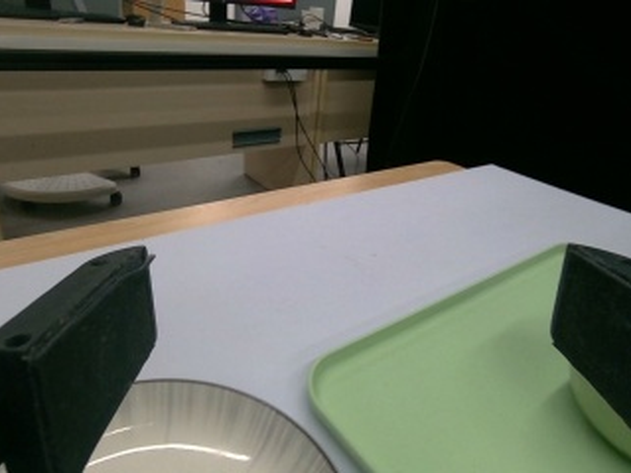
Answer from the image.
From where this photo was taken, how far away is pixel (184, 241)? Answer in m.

0.41 metres, roughly.

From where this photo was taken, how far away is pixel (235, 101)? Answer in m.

1.43 metres, roughly.

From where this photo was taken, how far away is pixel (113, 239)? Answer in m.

0.44 metres, roughly.

